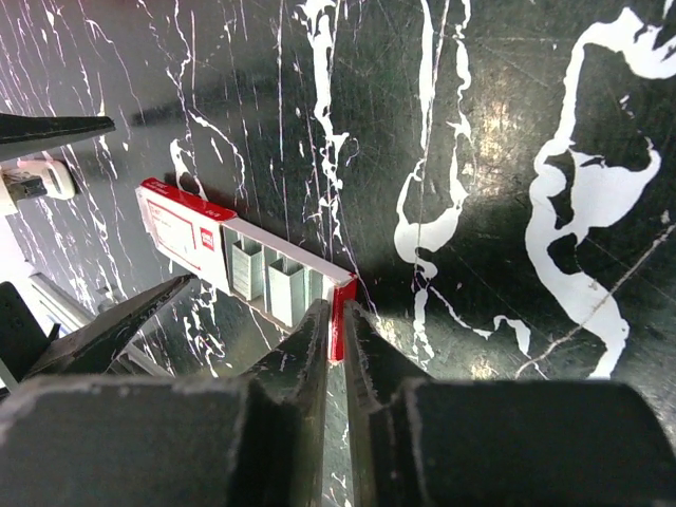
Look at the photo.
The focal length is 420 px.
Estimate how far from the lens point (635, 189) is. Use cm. I'd say 8.3 cm.
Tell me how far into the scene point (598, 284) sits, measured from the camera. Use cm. Somewhere near 9.5 cm.
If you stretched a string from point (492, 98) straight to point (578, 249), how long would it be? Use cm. I get 4.0 cm.
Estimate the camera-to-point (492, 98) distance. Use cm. I'd estimate 9.4 cm.
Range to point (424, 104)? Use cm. Its depth is about 10.6 cm.
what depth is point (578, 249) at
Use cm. 9.5 cm or so.
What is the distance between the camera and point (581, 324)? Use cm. 10.1 cm.
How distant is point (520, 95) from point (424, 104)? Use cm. They're about 2.4 cm apart.
